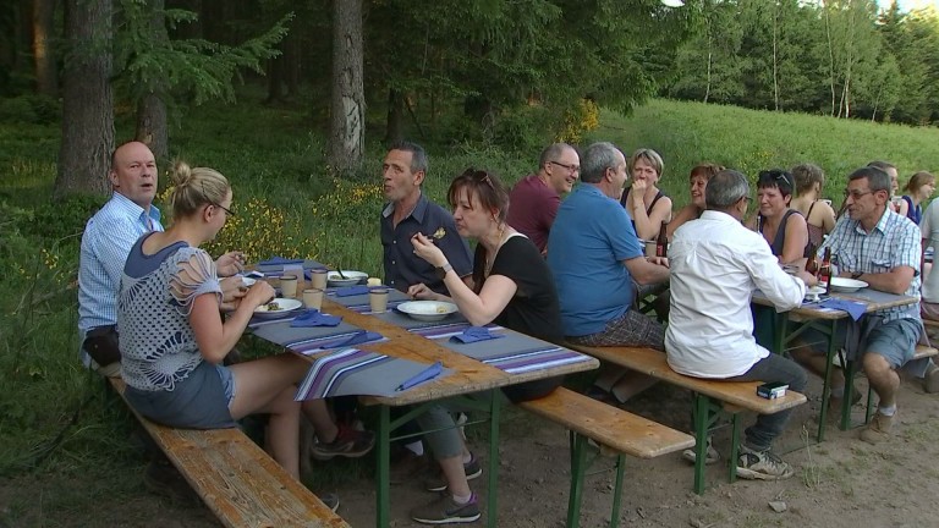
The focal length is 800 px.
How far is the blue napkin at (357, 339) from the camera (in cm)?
351.6
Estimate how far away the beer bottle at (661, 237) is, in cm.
606.6
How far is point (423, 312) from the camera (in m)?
3.986
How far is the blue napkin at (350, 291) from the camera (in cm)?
455.1
